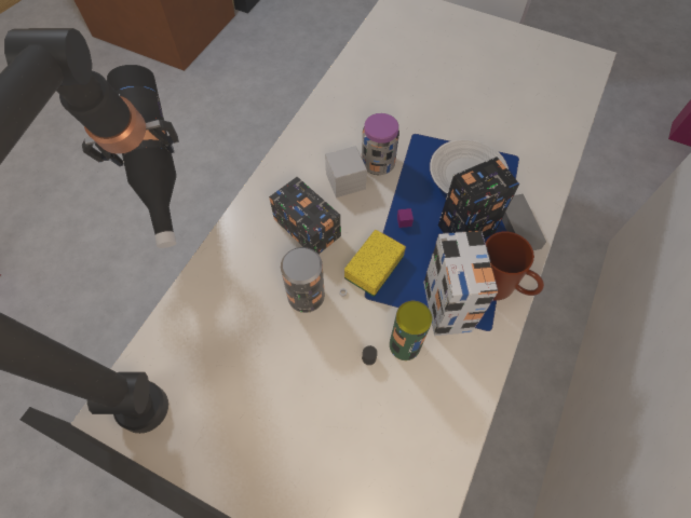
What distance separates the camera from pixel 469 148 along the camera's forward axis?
1038mm

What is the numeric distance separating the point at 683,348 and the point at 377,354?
594 mm

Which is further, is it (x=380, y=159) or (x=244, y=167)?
(x=244, y=167)

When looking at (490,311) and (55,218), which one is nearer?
(490,311)

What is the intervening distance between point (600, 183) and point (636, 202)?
137 mm

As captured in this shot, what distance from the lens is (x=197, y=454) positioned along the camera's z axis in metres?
0.77

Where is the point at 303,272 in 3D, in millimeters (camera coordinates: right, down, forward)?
(-64, 21, 778)

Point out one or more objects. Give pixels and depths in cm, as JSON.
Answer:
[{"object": "can", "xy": [303, 278], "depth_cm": 77.3}, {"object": "box", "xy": [459, 283], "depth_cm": 72.0}, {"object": "bottle", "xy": [151, 153], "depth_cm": 79.0}, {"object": "block", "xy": [524, 222], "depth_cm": 93.6}]

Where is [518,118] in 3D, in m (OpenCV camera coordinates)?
(0.379, -0.308, 1.098)

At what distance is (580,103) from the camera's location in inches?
44.13

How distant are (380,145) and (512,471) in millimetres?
999

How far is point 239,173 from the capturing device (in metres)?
1.88

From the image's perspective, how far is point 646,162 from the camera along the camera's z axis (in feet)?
6.27

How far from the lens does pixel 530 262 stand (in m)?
0.82

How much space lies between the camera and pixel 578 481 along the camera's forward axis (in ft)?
3.77

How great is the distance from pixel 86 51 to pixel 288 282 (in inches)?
15.74

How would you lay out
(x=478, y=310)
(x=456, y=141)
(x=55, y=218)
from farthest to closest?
(x=55, y=218)
(x=456, y=141)
(x=478, y=310)

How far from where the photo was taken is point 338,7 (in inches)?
92.39
